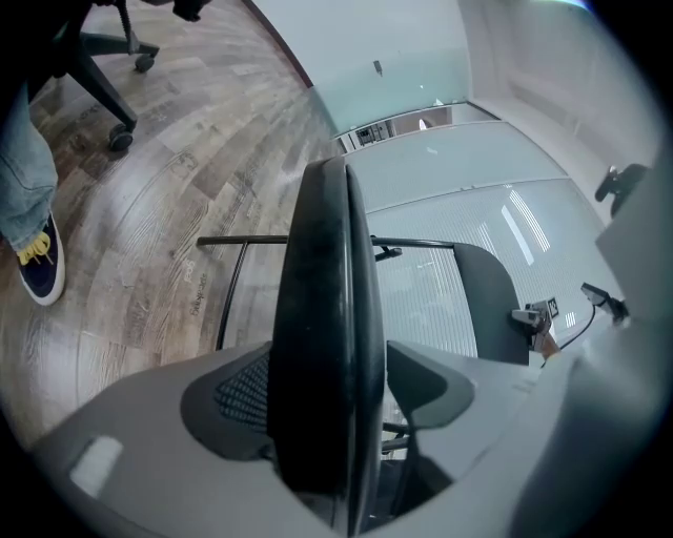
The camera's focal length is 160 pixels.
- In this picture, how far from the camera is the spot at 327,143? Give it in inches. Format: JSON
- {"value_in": 66.1}
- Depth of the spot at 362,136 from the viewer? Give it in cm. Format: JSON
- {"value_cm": 222.0}
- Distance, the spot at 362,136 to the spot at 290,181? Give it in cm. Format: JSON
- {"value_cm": 231.0}
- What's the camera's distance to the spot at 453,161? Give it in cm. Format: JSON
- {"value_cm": 93.3}
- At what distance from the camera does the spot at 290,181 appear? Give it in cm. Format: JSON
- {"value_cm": 84.4}
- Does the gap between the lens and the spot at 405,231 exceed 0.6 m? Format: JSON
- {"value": true}
